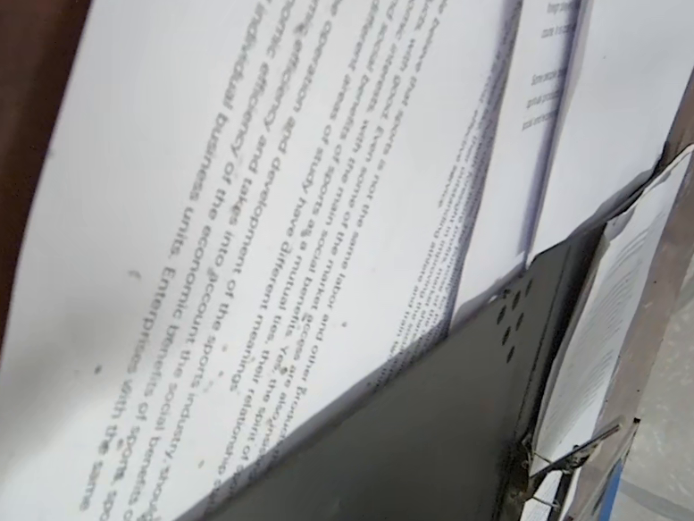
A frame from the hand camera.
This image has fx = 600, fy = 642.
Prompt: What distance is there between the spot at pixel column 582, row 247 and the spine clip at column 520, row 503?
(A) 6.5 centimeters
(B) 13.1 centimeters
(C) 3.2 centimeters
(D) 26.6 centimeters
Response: B

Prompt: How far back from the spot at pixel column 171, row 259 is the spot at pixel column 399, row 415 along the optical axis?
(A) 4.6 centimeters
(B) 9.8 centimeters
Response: B

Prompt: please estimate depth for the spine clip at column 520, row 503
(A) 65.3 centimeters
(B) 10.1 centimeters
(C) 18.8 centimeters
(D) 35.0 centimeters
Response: D

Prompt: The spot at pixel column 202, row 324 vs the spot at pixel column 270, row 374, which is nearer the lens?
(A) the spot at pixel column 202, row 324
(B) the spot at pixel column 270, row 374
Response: A

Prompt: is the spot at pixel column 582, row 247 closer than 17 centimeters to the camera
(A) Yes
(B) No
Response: B

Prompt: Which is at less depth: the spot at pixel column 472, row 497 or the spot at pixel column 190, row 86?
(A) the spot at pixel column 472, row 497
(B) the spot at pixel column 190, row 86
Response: B

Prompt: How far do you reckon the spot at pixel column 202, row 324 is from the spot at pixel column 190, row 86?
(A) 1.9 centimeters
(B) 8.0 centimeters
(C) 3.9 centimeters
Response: C

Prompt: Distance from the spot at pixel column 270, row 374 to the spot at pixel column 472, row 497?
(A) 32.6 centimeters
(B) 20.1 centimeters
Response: B

